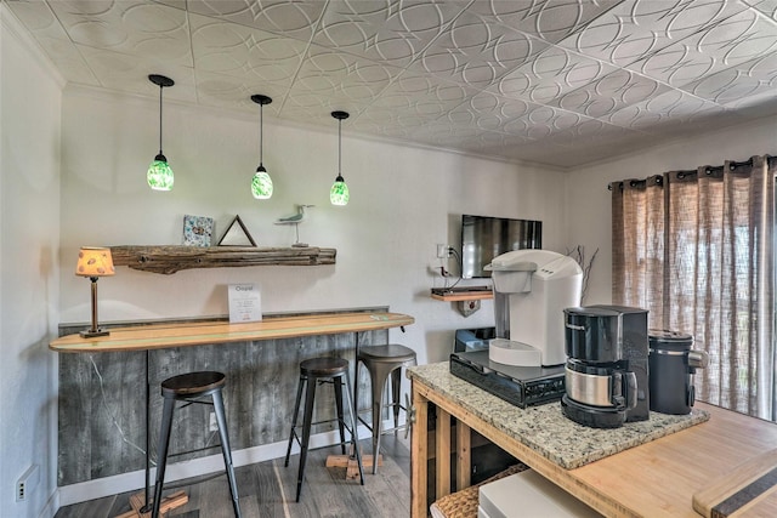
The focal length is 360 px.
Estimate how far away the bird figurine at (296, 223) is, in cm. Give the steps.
Edges: (297, 204), (297, 247)
Physical size ≈ 31.8 cm
Apparent size = 247 − 204 = 43 px
Distance = focal length × physical size / apparent size = 360 × 31.8 / 43 = 266.2 cm
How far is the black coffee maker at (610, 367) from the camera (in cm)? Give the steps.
Edges: (605, 305), (605, 428)
Physical size ≈ 35.2 cm
Apparent size = 428 − 305 = 123 px
Distance = focal length × physical size / apparent size = 360 × 35.2 / 123 = 103.0 cm
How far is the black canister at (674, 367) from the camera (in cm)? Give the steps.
Edges: (677, 331), (677, 415)
Physical size ≈ 26.0 cm
Apparent size = 415 − 331 = 84 px
Distance = focal length × physical size / apparent size = 360 × 26.0 / 84 = 111.4 cm
